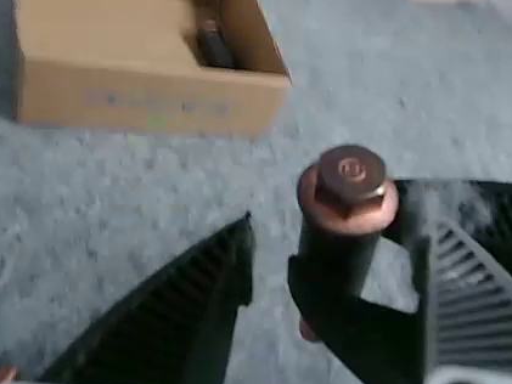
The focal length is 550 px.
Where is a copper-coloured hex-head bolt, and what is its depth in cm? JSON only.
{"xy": [352, 173], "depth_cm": 11.2}
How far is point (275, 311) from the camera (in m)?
0.28
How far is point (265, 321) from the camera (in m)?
0.27
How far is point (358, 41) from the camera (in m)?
0.50
